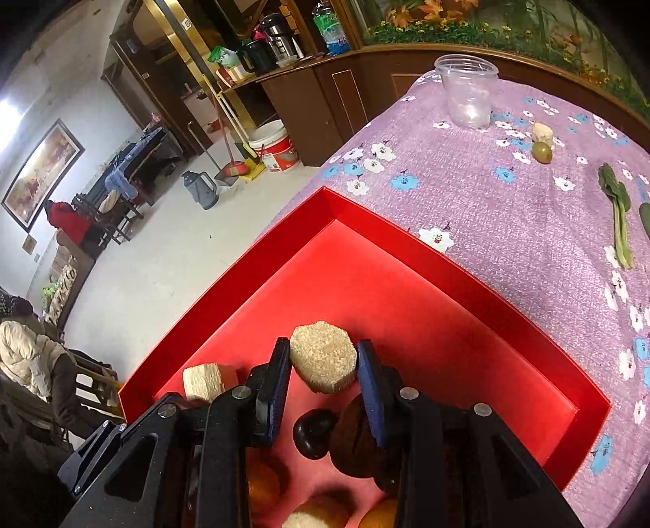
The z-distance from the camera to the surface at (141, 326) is 58.3 in.
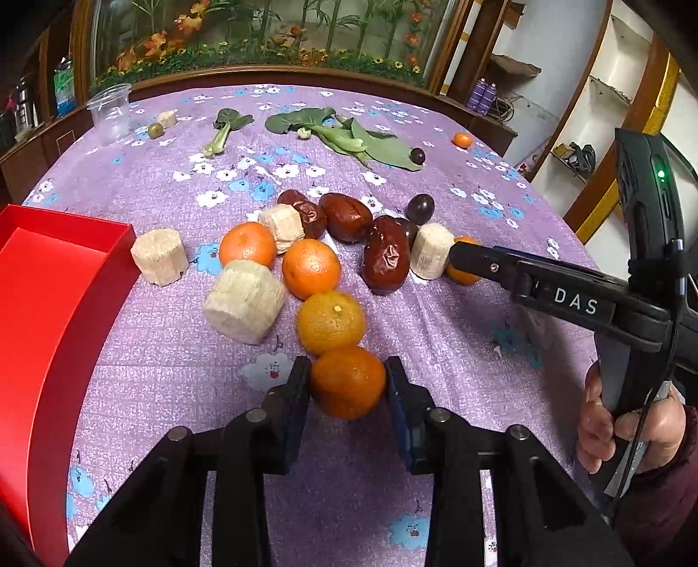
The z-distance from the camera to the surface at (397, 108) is 19.5 in.
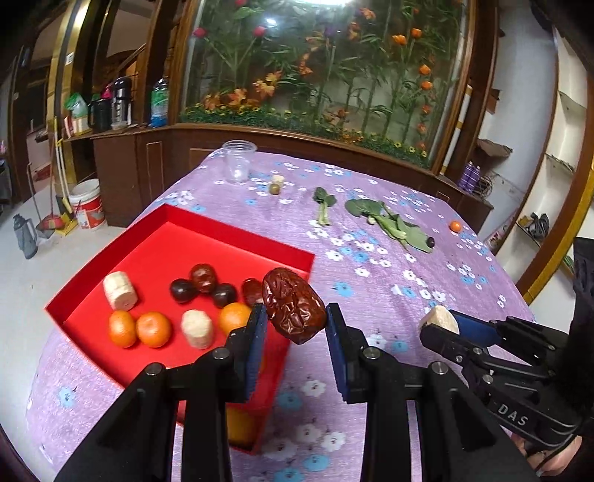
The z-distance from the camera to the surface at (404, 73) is 39.4 in.
